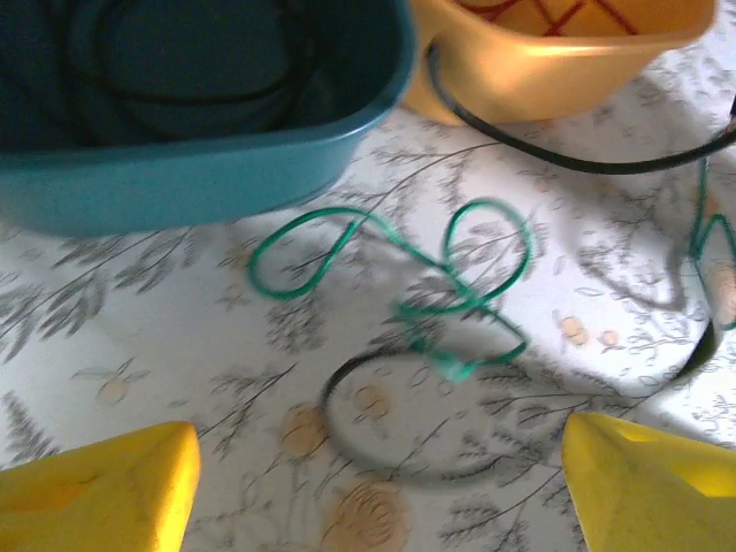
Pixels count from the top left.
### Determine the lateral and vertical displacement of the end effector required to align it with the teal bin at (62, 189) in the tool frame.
The alignment correction needed for the teal bin at (62, 189) in the gripper frame is 8.0 cm to the left and 4.3 cm up.

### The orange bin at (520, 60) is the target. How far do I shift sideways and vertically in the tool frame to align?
It's 5.4 cm to the right and 7.2 cm up in the gripper's frame.

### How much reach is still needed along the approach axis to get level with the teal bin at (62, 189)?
4.0 cm along the approach axis.

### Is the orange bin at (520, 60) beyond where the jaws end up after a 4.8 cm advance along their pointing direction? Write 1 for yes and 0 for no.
1

